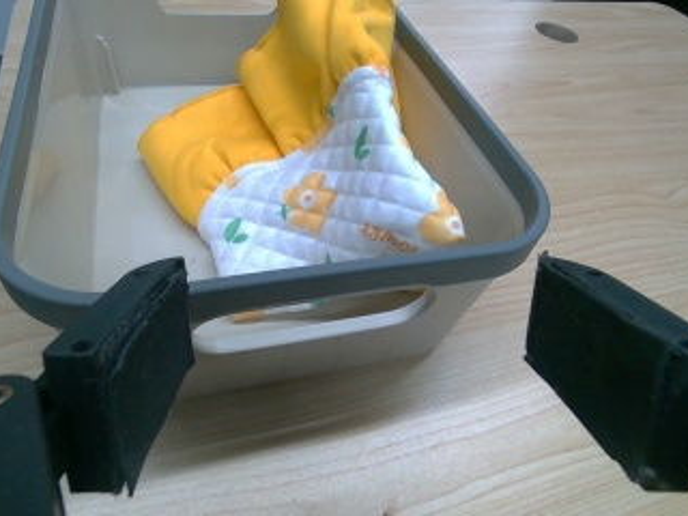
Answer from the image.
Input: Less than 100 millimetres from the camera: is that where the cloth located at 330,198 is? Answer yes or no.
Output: no
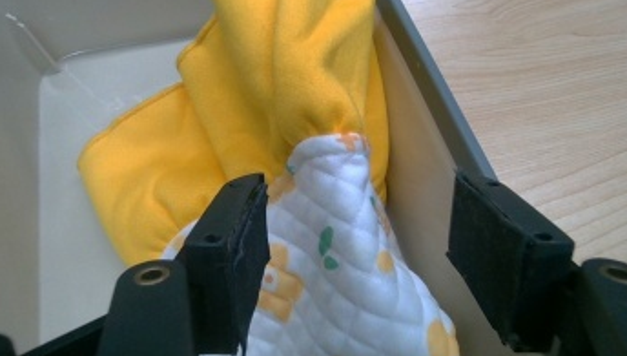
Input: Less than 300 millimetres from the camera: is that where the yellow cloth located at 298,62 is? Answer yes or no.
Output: yes
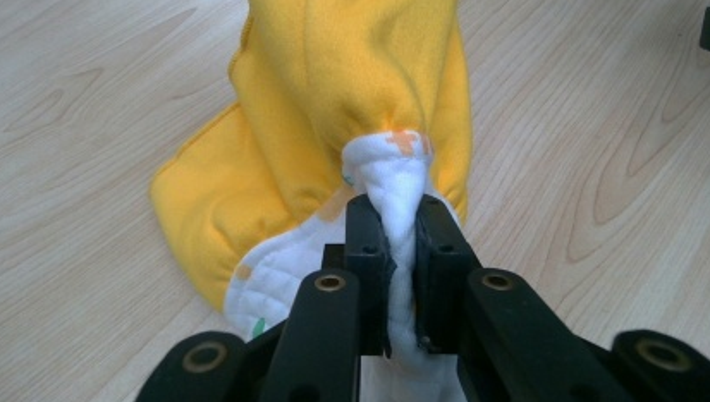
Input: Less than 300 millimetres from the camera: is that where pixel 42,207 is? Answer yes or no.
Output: yes
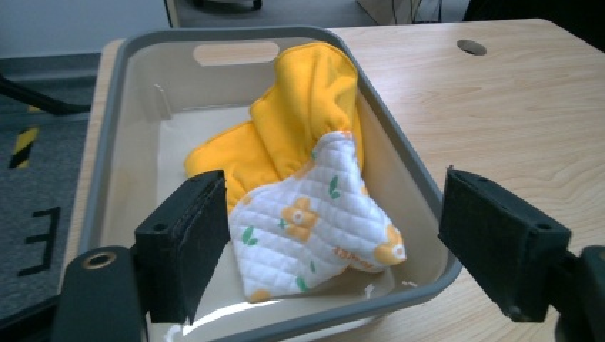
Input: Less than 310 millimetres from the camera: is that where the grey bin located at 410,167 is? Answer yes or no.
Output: yes
